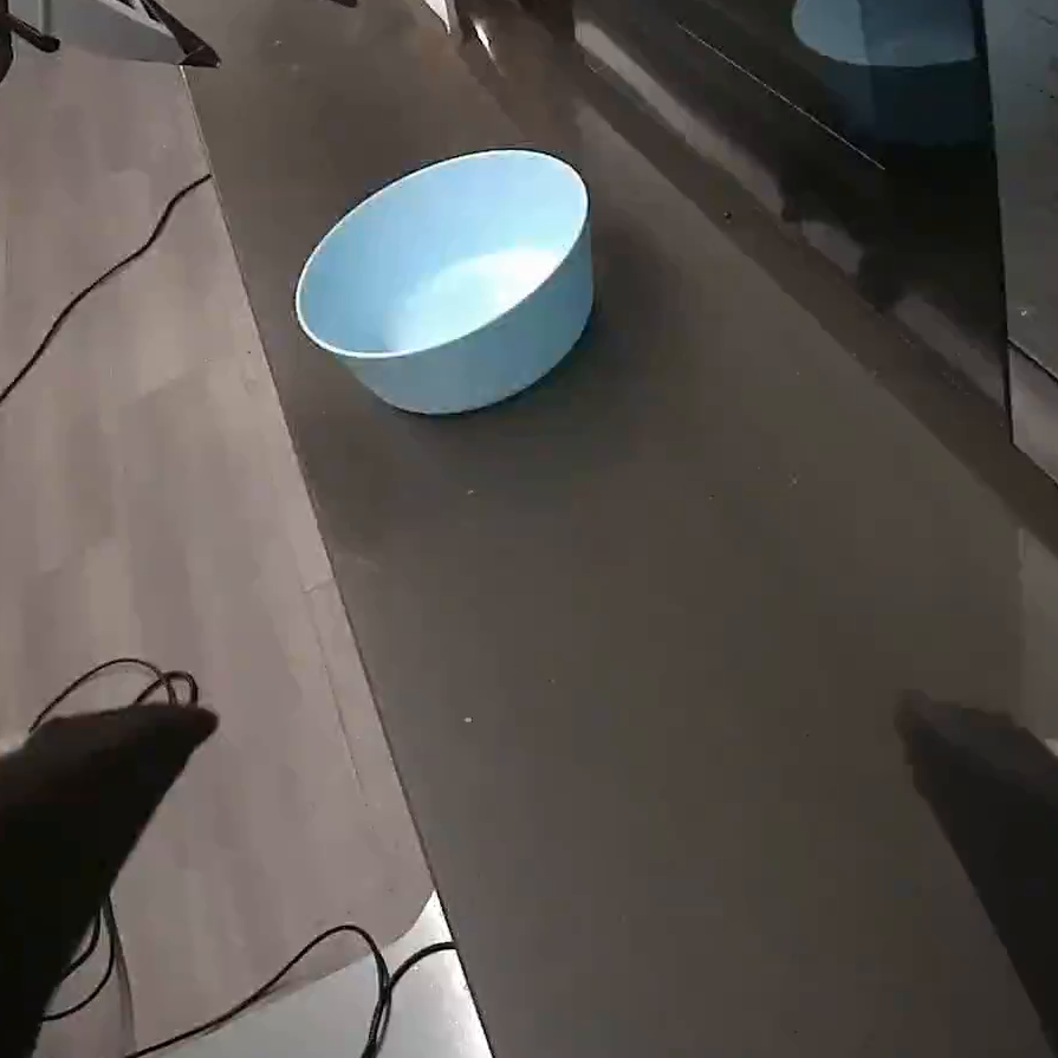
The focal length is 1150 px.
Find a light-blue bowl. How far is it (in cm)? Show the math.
Position in the image: (448, 276)
Edge pixels: (338, 360), (589, 206)
Apparent size = √((589 - 338)² + (360 - 206)²) = 294 px
True size ≈ 11.7 cm
Distance = focal length · true size / apparent size = 1150 · 11.7 / 294 = 45.8 cm
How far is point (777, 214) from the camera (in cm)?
43.3
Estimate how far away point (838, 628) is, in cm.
31.8
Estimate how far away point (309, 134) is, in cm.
64.4
